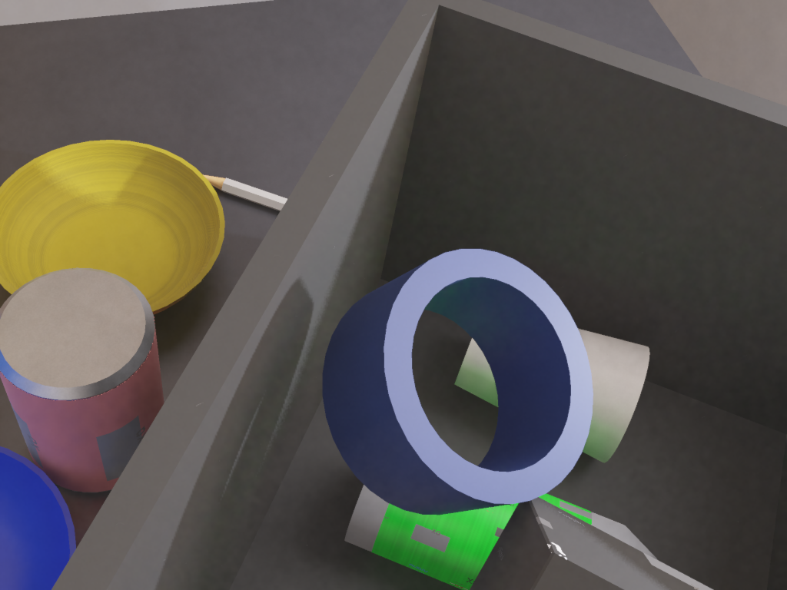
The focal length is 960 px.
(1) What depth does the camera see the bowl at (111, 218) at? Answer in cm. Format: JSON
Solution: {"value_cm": 61.8}
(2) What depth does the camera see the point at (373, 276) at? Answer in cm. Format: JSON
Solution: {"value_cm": 58.2}
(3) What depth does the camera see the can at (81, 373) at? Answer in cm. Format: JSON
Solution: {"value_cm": 43.3}
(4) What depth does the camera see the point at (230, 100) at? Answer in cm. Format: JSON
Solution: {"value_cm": 70.0}
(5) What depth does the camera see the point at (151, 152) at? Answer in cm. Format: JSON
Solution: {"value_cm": 61.6}
